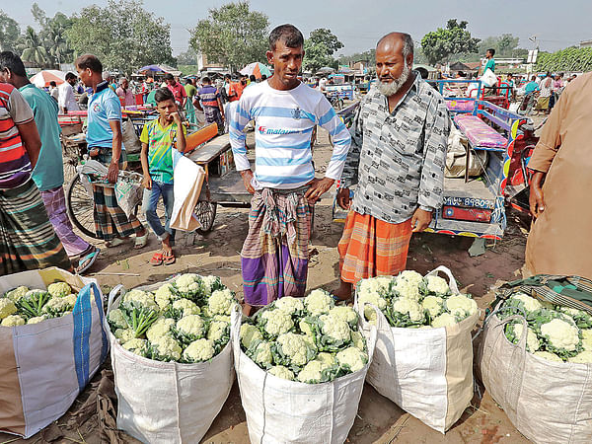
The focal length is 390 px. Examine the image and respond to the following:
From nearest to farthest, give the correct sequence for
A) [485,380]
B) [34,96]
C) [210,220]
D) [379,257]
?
[485,380], [379,257], [34,96], [210,220]

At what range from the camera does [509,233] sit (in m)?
5.32

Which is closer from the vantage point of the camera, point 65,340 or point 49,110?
point 65,340

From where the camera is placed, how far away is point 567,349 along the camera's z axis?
216cm

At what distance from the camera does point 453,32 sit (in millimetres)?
62480

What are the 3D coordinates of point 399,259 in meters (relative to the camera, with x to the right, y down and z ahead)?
(0.82, 0.30, 3.15)

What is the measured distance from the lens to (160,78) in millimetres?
29675

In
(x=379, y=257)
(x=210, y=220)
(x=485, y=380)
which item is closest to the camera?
(x=485, y=380)

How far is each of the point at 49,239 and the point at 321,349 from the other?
8.28ft

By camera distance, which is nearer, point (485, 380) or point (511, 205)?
point (485, 380)

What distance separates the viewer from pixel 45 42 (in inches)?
2495

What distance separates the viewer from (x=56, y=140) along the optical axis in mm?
4001

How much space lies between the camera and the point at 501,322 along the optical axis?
2319 mm

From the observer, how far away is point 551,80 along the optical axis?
18208 mm

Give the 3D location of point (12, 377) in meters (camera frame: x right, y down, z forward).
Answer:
(-1.56, 0.85, 2.05)

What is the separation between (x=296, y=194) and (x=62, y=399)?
198 centimetres

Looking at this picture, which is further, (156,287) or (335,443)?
(156,287)

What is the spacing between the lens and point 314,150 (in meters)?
10.6

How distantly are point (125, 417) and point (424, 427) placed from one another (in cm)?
173

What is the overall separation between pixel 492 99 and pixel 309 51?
47.9 m

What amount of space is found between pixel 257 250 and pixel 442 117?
1616 millimetres

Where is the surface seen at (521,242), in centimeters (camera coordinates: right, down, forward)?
(283, 25, 505)

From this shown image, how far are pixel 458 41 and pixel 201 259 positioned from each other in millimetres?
70530
